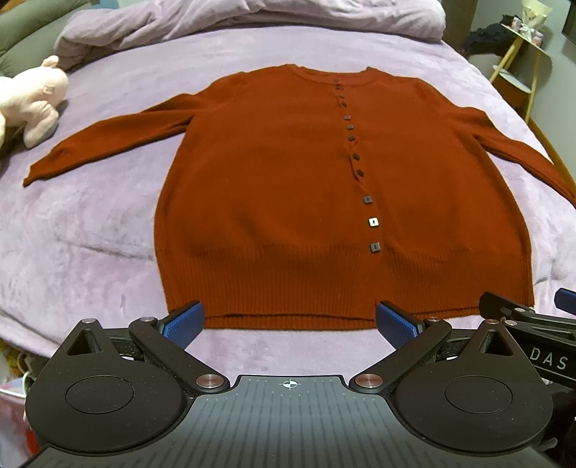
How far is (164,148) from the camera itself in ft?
1.20

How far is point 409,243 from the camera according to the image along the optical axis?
0.26m

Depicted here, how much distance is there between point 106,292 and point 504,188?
54.4 centimetres

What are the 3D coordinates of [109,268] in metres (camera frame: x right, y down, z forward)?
(-0.208, 0.035, 0.265)

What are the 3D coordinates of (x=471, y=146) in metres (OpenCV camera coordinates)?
(0.302, -0.151, 0.346)

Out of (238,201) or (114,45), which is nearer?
(238,201)

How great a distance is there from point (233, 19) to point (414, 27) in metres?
0.65

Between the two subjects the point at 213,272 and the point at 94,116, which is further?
the point at 94,116

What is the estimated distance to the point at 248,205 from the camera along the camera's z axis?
11.55 inches

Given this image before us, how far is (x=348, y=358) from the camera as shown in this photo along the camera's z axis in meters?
0.23

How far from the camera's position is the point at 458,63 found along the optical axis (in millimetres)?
595

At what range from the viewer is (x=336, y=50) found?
0.57 metres

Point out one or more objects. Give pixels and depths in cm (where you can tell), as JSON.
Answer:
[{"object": "purple bed cover", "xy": [90, 223], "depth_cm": 29.3}, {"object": "rust-red buttoned cardigan", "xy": [273, 187], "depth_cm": 30.8}, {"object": "pink plush toy", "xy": [33, 103]}]

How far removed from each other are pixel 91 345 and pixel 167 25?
3.525ft

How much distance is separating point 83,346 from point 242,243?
0.670ft

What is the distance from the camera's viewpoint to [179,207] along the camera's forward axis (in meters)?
0.30

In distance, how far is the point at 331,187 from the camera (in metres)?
0.31

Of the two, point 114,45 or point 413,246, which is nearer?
point 413,246
